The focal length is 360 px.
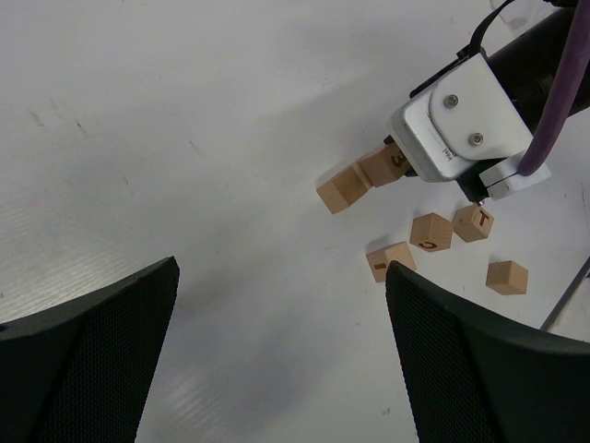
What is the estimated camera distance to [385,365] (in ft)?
1.123

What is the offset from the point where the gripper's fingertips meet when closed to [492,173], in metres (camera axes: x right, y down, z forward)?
(0.090, -0.039, 0.002)

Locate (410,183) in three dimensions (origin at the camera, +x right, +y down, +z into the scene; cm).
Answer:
(13.3, -4.6, 40.9)

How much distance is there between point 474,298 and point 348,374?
186 millimetres

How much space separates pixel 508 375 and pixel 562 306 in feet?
1.730

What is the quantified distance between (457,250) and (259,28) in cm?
32.7

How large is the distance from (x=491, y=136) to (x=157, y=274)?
148 mm

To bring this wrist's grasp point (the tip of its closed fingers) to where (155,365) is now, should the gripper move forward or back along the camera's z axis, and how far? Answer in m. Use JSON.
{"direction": "back", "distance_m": 0.021}

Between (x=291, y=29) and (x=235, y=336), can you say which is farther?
(x=291, y=29)

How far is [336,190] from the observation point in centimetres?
33.0

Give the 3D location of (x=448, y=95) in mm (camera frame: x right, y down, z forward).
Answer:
(66, -55, 154)

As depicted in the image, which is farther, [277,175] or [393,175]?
[277,175]

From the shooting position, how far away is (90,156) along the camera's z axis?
0.908 feet

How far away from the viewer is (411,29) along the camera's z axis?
0.473 meters

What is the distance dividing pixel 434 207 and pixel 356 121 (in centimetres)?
13.4

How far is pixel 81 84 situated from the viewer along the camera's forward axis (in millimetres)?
286

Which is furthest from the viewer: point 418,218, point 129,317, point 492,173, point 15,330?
point 418,218

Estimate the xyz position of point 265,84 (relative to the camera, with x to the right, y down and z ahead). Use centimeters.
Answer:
(-2.8, -13.9, 35.9)

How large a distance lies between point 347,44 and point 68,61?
0.287 meters

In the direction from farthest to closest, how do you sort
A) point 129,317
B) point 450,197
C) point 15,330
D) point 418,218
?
point 450,197 > point 418,218 > point 129,317 > point 15,330

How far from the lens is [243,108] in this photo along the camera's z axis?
34.2 cm

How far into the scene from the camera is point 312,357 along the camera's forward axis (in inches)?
12.38

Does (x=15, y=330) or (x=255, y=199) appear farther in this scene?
(x=255, y=199)

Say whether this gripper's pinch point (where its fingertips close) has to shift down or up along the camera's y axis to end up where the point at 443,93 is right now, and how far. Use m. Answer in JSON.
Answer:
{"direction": "up", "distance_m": 0.074}

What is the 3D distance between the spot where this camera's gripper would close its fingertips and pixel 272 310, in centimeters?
17.0

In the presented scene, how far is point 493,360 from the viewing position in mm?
66

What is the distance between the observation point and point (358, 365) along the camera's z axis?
1.084 ft
